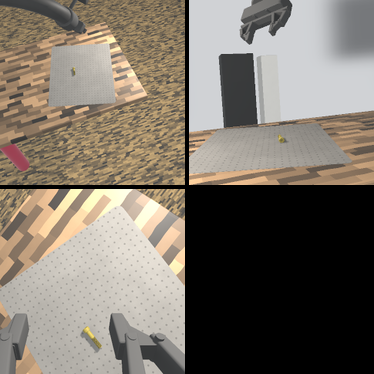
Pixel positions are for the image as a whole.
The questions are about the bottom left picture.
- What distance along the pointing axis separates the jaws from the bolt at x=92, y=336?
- 13.9 centimeters
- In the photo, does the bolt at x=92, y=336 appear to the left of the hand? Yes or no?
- no
